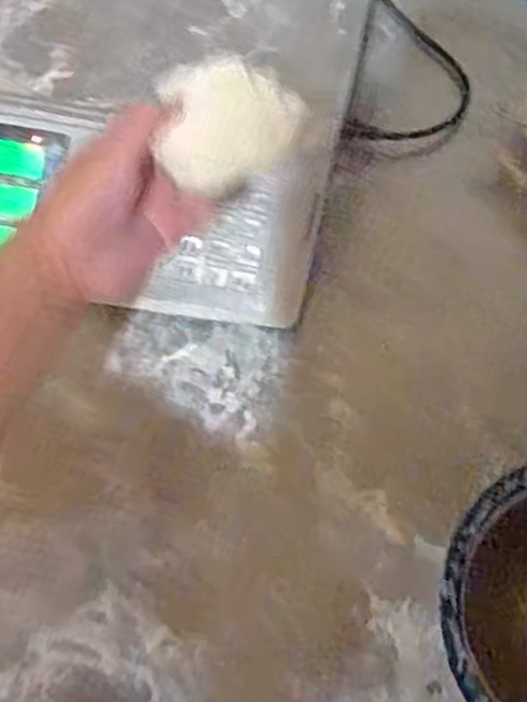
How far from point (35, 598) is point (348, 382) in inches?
9.78

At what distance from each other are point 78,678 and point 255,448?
17.5 cm

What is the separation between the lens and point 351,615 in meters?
0.52

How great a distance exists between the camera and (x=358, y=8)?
0.55m

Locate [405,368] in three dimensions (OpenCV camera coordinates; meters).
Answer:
(0.111, 0.013, 0.594)

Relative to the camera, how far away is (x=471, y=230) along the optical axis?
0.62 m

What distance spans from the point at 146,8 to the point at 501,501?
436 millimetres

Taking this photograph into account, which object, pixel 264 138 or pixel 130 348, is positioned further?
pixel 130 348

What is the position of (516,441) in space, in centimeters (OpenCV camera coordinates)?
(18.5, 6.6, 55.3)

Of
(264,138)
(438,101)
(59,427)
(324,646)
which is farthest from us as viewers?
(438,101)

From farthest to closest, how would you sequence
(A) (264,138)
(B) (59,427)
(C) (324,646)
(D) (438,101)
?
(D) (438,101), (B) (59,427), (C) (324,646), (A) (264,138)

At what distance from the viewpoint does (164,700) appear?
52.8cm

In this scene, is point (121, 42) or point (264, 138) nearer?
point (264, 138)

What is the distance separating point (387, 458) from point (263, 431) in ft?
0.30

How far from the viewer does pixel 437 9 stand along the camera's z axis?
67.9 cm

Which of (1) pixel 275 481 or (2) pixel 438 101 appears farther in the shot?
(2) pixel 438 101

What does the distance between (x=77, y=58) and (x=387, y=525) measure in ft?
1.30

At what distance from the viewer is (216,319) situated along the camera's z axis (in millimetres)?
572

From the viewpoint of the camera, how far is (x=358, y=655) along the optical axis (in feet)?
1.70

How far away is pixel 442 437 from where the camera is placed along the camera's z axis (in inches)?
22.19

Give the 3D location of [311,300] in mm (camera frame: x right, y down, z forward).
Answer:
(39, -40, 608)

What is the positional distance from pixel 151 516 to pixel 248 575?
7.7cm

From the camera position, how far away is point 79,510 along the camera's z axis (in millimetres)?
561
